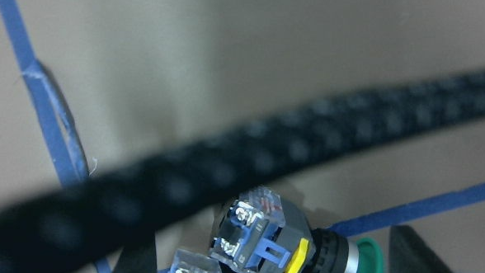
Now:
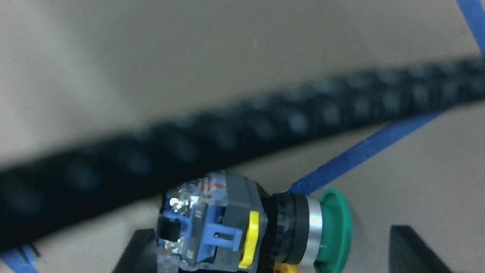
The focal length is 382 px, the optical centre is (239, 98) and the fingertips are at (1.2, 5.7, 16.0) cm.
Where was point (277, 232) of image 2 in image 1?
[317, 263]
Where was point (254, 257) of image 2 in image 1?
out of view
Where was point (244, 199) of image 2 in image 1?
[298, 226]
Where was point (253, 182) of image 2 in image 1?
[302, 214]
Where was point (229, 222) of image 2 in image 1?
[282, 242]
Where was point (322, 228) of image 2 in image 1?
[356, 271]
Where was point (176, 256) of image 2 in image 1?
[228, 257]
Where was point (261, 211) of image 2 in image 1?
[310, 240]
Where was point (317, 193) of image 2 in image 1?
[354, 238]
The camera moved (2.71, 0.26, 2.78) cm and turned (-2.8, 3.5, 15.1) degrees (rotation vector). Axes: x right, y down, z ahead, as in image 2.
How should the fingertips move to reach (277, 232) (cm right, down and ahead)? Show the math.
In image 1: (317, 263)
Lens distortion: small
Corrected for the turn = (317, 263) rotated by (2.8, -3.5, -15.1) degrees = (328, 217)
Parallax in x = 328 − 277 = 51 px
Pixels from centre = 328 − 239 = 89 px
Depth = (focal length × move right − pixels from centre × move ahead) / parallax = (382 × 2.71 − 89 × 2.78) / 51 = (1035.22 − 247.42) / 51 = 787.8 / 51 = 15.4 cm
Right of the camera = (x − centre x) × depth / focal length = (277 − 239) × 15.4 / 382 = 1.5 cm
Down from the camera = (y − centre y) × depth / focal length = (232 − 98) × 15.4 / 382 = 5.4 cm
Offset = (right, down, depth) − fingertips = (1.5, 5.4, 15.4) − (1.2, 5.7, 16.0) = (0.3, -0.3, -0.6) cm
Between the fingers? yes
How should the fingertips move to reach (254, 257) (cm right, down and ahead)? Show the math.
In image 1: out of view, so can't triangulate
Depth ≈ 15.0 cm
Right of the camera = (x − centre x) × depth / focal length = (254 − 239) × 15.0 / 382 = 0.6 cm
Down from the camera = (y − centre y) × depth / focal length = (257 − 98) × 15.0 / 382 = 6.2 cm
Offset = (right, down, depth) − fingertips = (0.6, 6.2, 15.0) − (1.2, 5.7, 16.0) = (-0.6, 0.5, -1.0) cm
Between the fingers? yes
